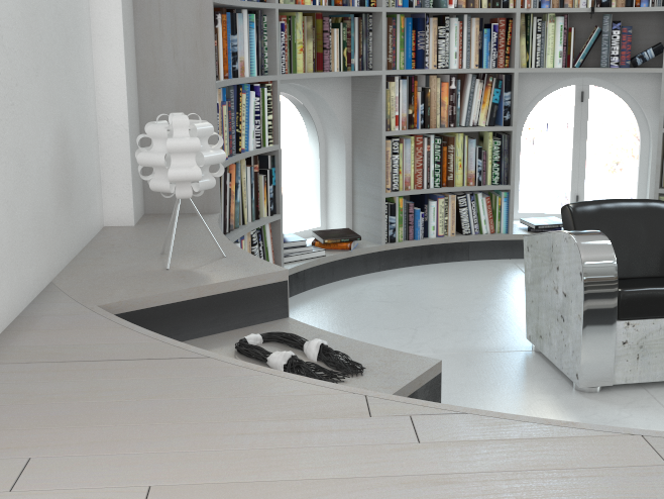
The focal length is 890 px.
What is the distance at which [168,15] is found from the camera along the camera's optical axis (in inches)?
154

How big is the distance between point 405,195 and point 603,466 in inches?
179

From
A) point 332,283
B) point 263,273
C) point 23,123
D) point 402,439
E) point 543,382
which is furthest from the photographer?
point 332,283

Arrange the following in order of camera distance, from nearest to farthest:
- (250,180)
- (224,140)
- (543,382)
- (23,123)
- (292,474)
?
(292,474), (23,123), (543,382), (224,140), (250,180)

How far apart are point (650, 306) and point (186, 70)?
2250mm

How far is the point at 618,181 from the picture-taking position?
31295 mm

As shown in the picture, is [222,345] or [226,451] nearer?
[226,451]

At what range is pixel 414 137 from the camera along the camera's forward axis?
5782mm

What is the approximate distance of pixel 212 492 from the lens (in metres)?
1.58

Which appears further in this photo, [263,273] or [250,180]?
[250,180]

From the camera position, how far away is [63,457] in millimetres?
1719

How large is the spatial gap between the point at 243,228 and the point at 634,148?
2890 cm

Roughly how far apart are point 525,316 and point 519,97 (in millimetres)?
1979

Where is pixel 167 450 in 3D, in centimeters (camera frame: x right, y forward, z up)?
(-32, 174, -39)

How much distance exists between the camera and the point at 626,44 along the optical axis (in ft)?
18.6

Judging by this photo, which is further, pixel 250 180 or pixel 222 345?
pixel 250 180

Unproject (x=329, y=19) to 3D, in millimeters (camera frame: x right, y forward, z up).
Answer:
(-15, 5310, 1369)

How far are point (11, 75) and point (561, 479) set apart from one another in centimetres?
189

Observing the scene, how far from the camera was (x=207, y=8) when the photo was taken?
391 cm

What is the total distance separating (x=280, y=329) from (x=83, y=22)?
58.8 inches

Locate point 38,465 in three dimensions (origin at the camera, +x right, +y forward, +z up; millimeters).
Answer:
(-546, 1687, -401)

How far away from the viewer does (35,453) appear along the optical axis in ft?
5.70

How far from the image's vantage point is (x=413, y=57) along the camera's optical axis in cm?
571
